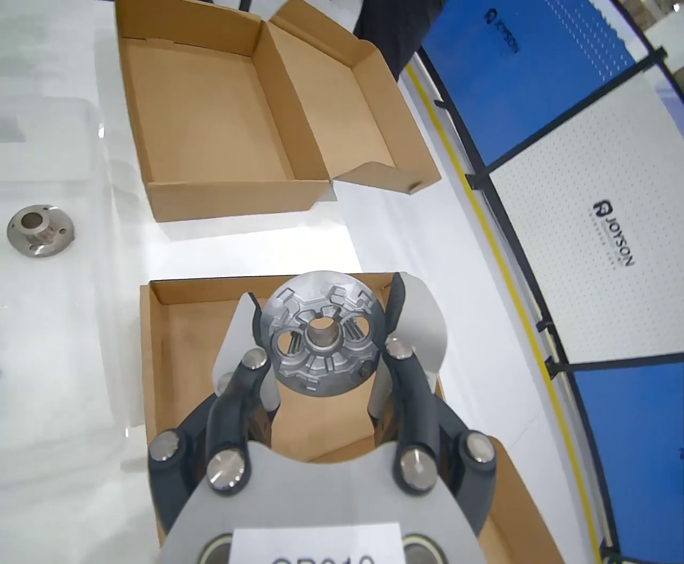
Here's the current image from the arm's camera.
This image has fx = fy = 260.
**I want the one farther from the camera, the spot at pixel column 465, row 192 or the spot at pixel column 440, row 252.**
spot at pixel column 465, row 192

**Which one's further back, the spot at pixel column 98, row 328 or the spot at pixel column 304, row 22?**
spot at pixel column 304, row 22

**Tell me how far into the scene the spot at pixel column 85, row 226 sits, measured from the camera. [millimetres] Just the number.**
255

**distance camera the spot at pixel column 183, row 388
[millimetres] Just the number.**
255

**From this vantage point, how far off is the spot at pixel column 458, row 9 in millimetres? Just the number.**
1504

